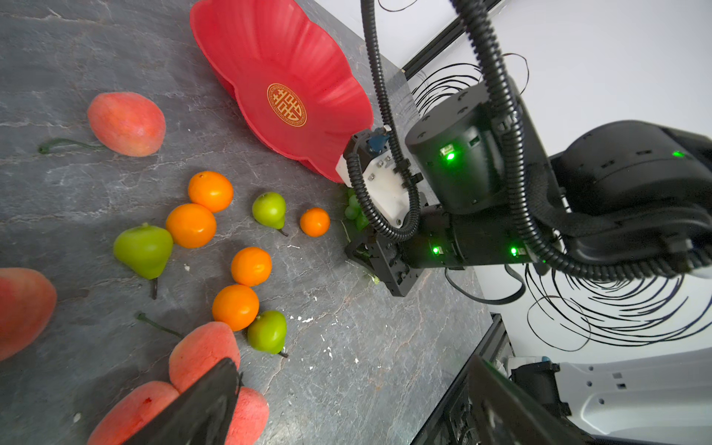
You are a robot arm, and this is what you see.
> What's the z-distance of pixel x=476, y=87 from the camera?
approximately 15.8 centimetres
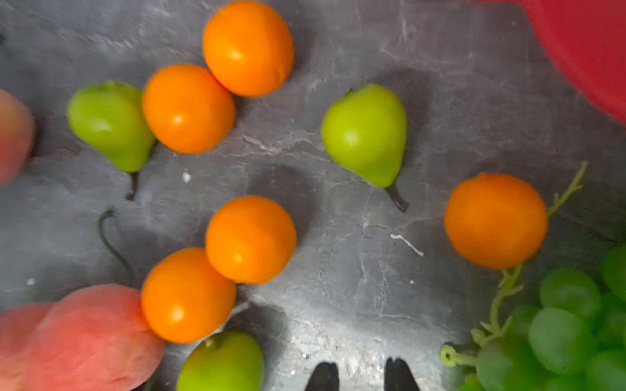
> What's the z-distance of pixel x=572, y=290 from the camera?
approximately 10.6 centimetres
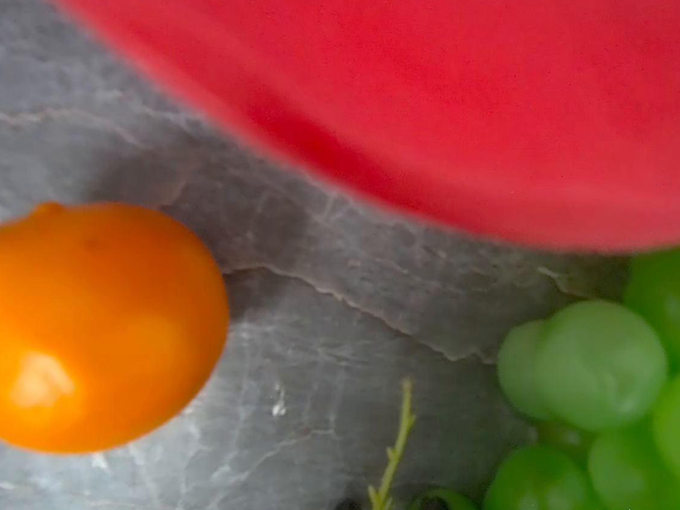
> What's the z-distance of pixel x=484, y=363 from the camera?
approximately 8.6 centimetres
